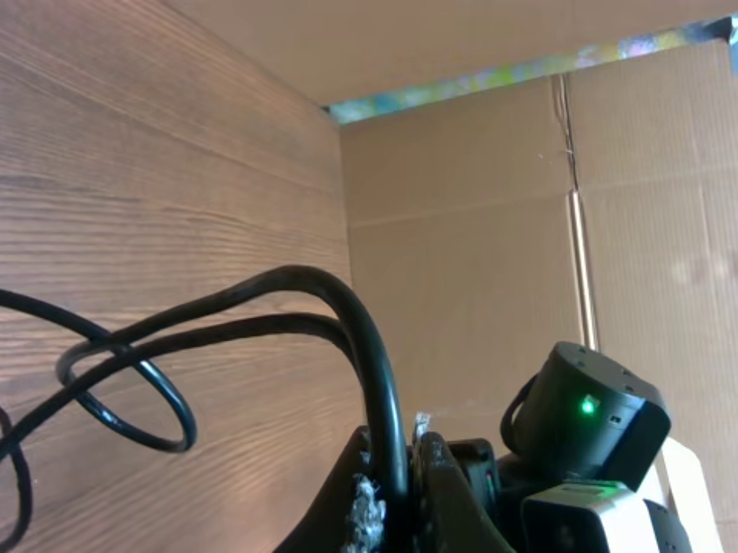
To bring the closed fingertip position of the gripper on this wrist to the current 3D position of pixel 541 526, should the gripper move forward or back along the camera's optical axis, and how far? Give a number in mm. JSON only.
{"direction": "forward", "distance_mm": 96}

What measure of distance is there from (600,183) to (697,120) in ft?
0.56

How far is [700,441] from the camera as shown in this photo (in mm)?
734

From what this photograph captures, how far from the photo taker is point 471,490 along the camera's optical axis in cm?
6.8

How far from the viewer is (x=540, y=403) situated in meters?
0.27

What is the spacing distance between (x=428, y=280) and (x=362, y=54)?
0.41 meters

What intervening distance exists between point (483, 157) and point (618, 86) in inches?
9.90

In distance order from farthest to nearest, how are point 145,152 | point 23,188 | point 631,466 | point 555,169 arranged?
point 555,169
point 145,152
point 23,188
point 631,466

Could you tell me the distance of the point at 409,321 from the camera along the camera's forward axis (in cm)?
95.1

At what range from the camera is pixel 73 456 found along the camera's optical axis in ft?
1.52

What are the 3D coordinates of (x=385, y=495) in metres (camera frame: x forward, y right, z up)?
(0.075, 0.003, -0.033)

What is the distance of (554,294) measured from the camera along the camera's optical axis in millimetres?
837

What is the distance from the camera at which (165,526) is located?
54.0cm

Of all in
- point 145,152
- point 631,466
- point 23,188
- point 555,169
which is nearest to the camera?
point 631,466

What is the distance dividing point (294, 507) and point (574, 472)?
0.59 m

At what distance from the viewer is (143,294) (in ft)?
1.81

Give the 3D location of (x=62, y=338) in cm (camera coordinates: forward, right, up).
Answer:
(46.7, -27.4, -5.6)

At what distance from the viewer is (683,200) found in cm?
75.5

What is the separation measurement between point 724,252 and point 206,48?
81.4 centimetres

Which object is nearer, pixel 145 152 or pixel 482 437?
pixel 145 152

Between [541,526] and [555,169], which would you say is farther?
[555,169]

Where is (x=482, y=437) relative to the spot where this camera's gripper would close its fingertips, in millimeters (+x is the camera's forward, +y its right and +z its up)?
(792, 198, -256)

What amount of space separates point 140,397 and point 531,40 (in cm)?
74.6

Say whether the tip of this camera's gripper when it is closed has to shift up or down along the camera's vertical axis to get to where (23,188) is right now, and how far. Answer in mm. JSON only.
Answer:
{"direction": "up", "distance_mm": 110}

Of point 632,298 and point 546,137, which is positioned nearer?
point 632,298

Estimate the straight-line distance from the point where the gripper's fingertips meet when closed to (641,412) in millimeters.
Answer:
208

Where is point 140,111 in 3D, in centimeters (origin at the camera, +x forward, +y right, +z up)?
(57.7, -25.4, 18.5)
